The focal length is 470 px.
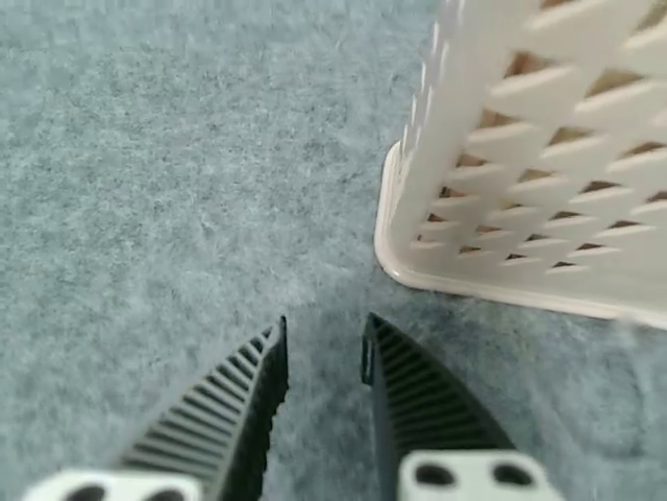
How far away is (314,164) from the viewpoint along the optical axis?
189mm

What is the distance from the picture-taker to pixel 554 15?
2.68 inches

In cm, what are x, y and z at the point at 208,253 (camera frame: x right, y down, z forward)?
(-4.6, -0.1, 17.5)

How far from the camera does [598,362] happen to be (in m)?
0.163

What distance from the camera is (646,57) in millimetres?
70

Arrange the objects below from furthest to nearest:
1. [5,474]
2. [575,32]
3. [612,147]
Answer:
1. [5,474]
2. [612,147]
3. [575,32]

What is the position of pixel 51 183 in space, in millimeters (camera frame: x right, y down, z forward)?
(-109, -28, 184)

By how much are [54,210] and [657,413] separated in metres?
0.227

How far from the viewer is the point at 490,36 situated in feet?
0.243

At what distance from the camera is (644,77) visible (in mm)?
75

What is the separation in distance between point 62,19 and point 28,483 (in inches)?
7.58

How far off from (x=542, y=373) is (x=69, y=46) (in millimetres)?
234

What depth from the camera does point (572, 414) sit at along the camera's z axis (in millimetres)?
157

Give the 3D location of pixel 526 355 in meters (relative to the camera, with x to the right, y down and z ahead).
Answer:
(0.068, 0.035, 0.163)

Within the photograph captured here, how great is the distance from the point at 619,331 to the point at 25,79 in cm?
25.5

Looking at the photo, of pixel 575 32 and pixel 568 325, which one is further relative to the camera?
pixel 568 325

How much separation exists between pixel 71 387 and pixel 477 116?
0.152m

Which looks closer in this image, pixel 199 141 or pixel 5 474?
pixel 5 474

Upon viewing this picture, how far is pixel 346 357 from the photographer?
6.43 inches

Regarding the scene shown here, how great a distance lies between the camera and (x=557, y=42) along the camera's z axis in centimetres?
7.2

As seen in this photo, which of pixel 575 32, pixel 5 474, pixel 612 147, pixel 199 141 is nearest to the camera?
pixel 575 32

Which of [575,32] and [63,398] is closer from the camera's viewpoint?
[575,32]

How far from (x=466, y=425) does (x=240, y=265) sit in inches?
4.26
